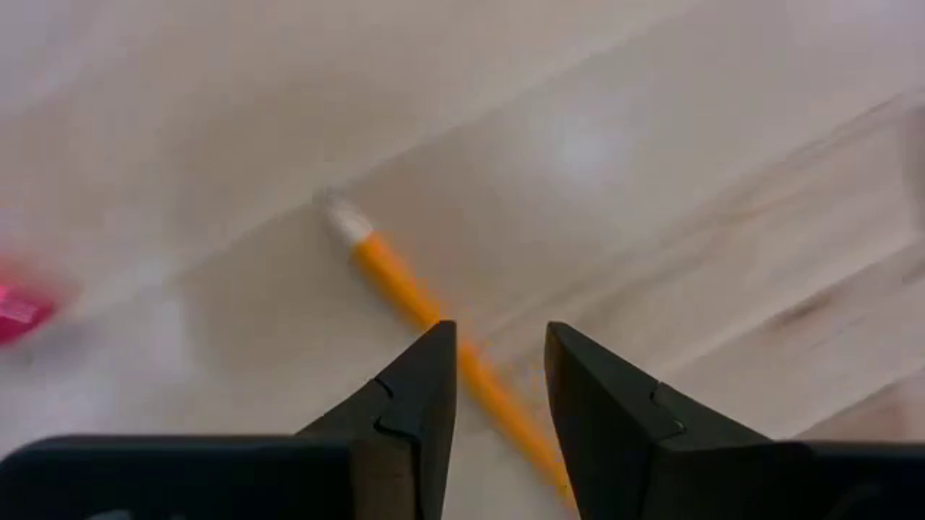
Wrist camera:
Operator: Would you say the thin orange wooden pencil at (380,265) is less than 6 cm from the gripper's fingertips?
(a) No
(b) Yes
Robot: (b) Yes
